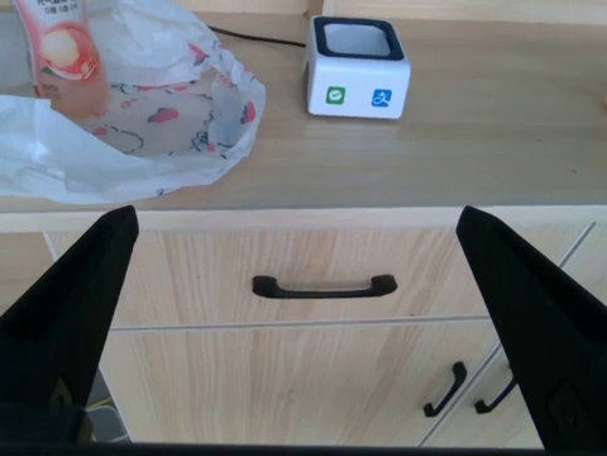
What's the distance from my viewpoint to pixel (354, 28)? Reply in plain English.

Looking through the camera, pixel (354, 28) is about 46.3 cm away.

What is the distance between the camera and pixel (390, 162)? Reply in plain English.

From where the picture was taken, pixel (390, 162) is about 39.0 cm away.

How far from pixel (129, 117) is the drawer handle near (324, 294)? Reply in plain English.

The distance separating the drawer handle near (324, 294) and pixel (129, 117) is roughly 25.5 cm.

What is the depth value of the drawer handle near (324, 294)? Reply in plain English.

The camera sees the drawer handle near (324, 294) at a depth of 37.5 cm.

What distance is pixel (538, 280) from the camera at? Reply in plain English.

The distance from the camera to pixel (538, 280) comes out to 10.2 cm.

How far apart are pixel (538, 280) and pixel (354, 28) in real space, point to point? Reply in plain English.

Taking depth into account, pixel (538, 280) and pixel (354, 28) are 42.7 cm apart.

